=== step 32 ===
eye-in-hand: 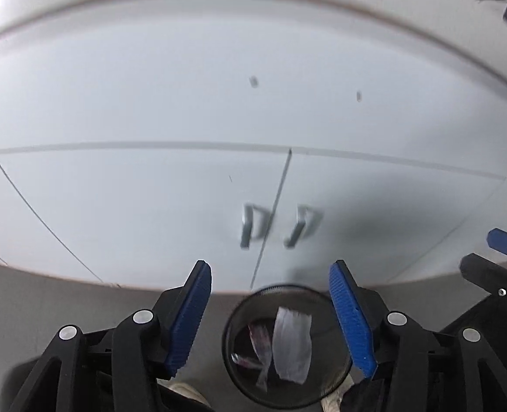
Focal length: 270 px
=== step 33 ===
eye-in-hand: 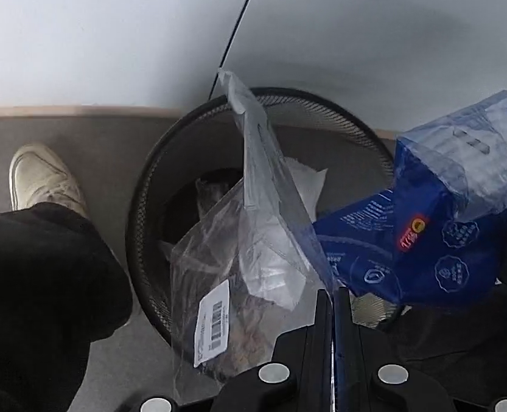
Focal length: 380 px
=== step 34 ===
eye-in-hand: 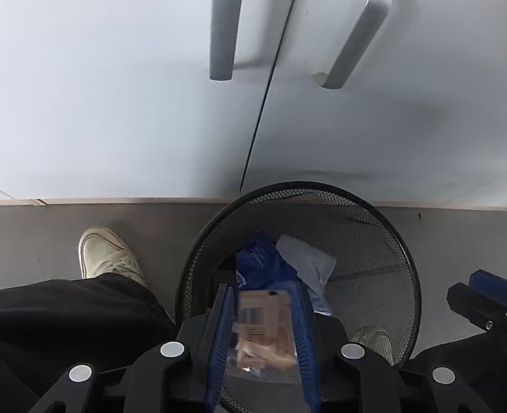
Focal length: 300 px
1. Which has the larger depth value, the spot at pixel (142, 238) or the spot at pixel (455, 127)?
spot at pixel (142, 238)
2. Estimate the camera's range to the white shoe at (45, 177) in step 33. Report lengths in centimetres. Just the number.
39.4
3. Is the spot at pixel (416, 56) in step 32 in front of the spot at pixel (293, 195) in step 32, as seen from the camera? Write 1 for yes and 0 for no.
1
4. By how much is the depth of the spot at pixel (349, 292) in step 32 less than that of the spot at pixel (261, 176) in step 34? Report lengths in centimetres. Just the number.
24.9
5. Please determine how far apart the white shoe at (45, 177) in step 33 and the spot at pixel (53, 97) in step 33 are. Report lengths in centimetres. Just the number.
9.4
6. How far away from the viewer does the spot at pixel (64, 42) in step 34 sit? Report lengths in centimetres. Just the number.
12.5
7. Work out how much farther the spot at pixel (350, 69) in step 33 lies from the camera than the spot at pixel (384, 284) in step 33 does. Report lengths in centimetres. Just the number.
13.2
